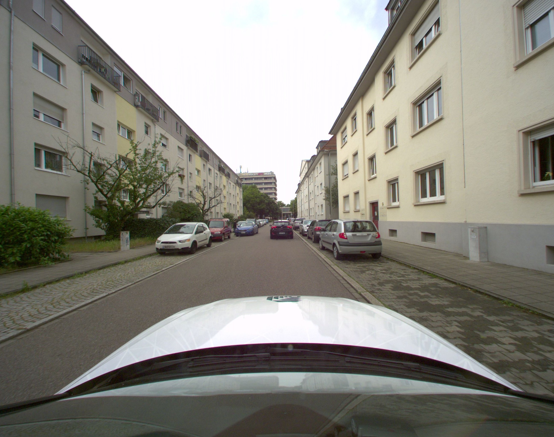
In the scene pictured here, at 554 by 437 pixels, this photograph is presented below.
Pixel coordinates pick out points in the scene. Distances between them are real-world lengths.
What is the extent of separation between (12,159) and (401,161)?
19319 millimetres

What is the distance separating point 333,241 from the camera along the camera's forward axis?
7.65 metres

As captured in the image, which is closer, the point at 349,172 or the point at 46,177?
the point at 46,177

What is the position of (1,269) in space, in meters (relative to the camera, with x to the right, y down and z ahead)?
(-8.45, 1.57, 6.26)

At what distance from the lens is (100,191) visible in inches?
510

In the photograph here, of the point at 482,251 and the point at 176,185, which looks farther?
the point at 176,185

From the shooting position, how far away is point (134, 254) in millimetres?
9508

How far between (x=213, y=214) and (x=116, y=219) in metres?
27.8

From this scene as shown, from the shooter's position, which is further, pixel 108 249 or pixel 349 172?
pixel 349 172

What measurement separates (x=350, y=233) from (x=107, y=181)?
16.3m

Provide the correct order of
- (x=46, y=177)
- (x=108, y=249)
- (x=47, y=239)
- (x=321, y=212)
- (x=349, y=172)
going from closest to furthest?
(x=47, y=239), (x=108, y=249), (x=46, y=177), (x=349, y=172), (x=321, y=212)

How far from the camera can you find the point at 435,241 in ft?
26.5

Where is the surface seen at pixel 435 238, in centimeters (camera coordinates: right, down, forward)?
(607, 81, 813)

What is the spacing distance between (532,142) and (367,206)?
9.79m

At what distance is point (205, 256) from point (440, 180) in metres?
10.1

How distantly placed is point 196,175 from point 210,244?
78.0ft

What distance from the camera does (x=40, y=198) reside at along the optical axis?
1164 centimetres

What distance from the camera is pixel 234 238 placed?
18465 millimetres

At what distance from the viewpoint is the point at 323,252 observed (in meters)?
9.14

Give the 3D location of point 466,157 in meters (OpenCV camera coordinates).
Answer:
(5.80, -1.86, 6.49)

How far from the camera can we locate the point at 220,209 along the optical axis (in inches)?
1803

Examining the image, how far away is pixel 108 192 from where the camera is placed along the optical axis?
1337cm

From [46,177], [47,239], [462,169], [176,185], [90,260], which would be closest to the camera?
[462,169]
